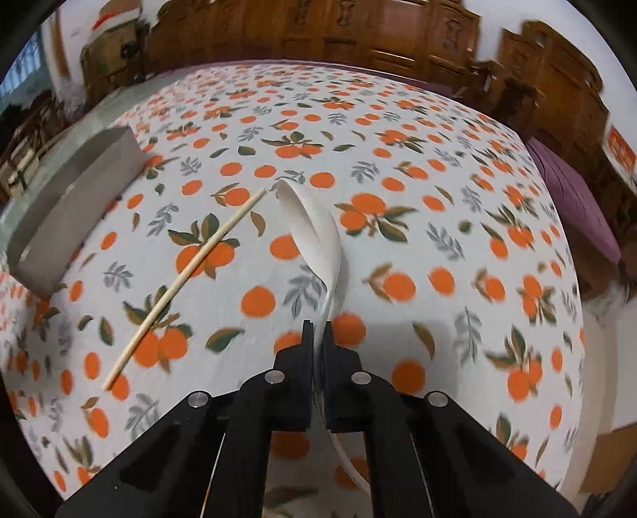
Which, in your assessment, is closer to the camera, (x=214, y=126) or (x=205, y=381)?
(x=205, y=381)

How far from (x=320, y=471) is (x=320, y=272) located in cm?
11.3

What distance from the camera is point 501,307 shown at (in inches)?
5.64

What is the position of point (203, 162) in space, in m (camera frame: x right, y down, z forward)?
(-0.116, -0.109, 0.215)

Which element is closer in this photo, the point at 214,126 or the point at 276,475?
the point at 276,475

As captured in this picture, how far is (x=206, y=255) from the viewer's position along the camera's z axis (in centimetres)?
15.8

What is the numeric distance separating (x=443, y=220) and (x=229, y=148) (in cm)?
22.1

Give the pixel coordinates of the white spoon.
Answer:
(314,227)

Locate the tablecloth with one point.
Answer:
[437, 191]

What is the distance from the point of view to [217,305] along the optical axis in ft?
0.460

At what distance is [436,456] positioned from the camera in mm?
47

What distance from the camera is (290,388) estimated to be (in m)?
0.076

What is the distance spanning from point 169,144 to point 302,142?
17.5 centimetres

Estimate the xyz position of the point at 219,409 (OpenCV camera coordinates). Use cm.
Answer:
(-3.2, 4.7, 6.7)

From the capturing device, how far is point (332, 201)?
7.33 inches

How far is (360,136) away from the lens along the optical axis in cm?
24.3

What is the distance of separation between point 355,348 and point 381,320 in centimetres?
2.3

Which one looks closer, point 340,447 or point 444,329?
point 340,447

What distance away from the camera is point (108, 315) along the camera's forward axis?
13.0cm

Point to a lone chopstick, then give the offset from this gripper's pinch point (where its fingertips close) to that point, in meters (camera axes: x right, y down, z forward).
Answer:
(179, 282), offset (-0.093, -0.027, 0.016)
